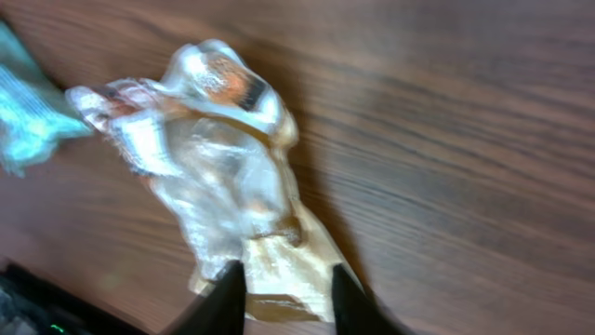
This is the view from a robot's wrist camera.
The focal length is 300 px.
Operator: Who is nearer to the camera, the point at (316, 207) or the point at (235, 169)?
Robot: the point at (235, 169)
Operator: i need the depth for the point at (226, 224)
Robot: about 0.185 meters
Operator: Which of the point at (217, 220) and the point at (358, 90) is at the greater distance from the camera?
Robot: the point at (217, 220)
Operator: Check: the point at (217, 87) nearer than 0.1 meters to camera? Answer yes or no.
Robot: no
